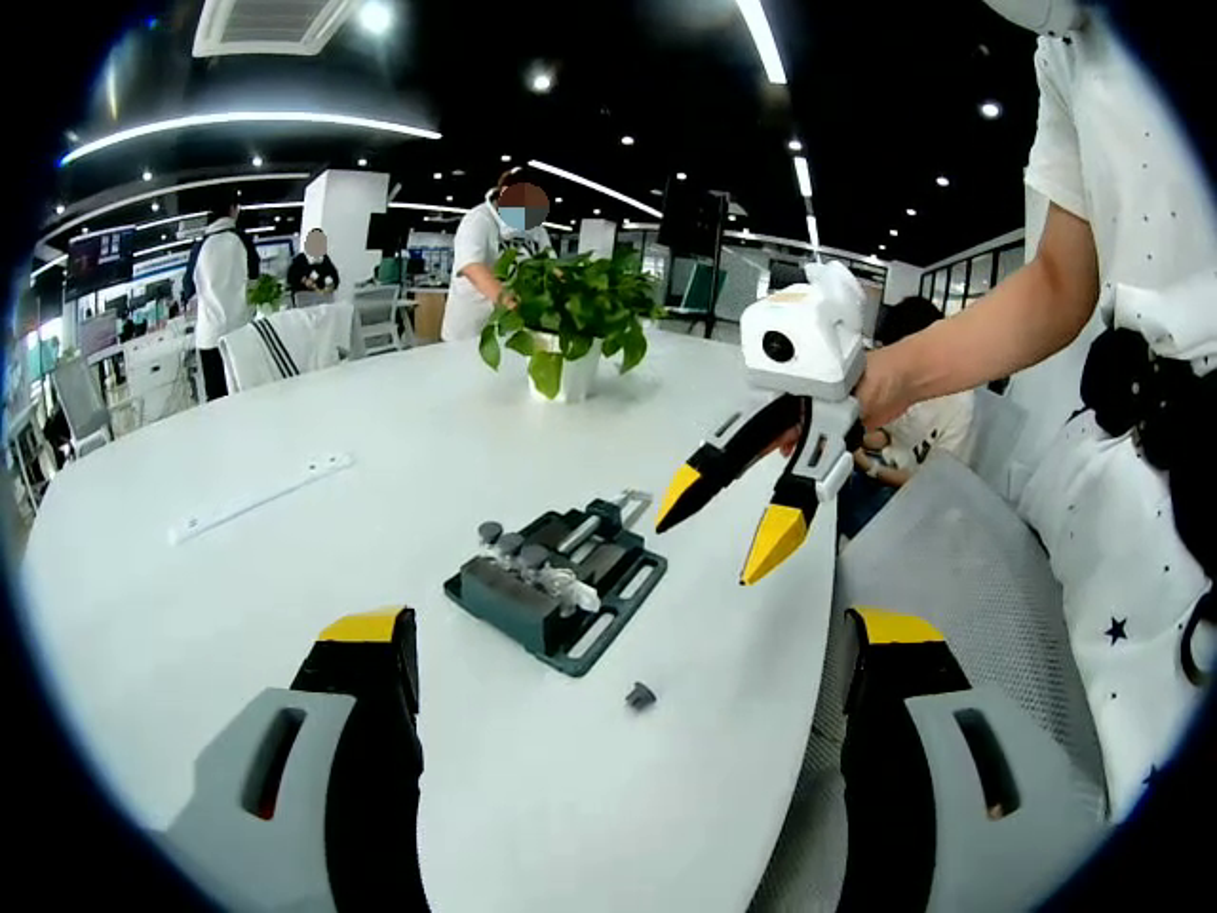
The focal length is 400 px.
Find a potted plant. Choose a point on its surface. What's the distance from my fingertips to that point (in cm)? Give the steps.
Where the fingertips would meet: pixel (630, 630), depth: about 11.6 cm
Potted plant: pixel (580, 309), depth: about 66.2 cm
Forward = object depth - fingertip depth = 66.2 - 11.6 = 54.6 cm
Right of the fingertips: about -7.0 cm
Down from the fingertips: about -28.8 cm
Distance = sqrt(forward^2 + right^2 + down^2) = sqrt(54.6^2 + (-7.0)^2 + (-28.8)^2) = 62.1 cm
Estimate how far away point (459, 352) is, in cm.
112.4
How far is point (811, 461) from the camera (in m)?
0.22
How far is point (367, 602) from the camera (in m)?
0.26
